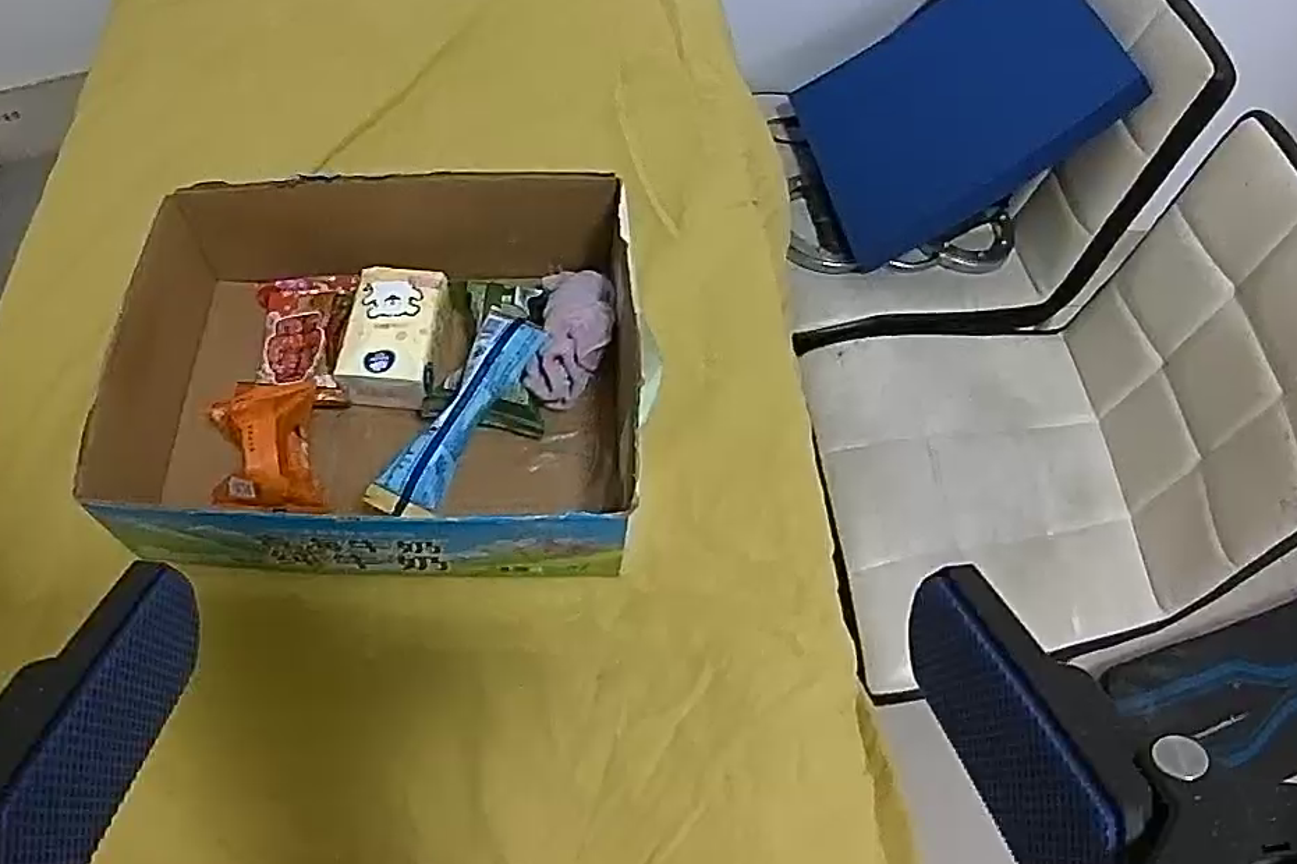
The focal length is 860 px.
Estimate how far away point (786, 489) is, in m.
0.57
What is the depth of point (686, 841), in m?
0.43
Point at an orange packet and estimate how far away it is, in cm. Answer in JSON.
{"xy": [269, 446], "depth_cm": 53.5}
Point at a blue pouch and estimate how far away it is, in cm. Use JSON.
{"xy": [450, 432], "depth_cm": 50.2}
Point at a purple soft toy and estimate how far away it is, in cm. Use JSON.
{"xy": [576, 335], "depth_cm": 57.9}
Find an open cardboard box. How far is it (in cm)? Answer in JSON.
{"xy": [141, 286], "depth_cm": 56.0}
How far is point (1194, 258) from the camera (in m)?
0.74
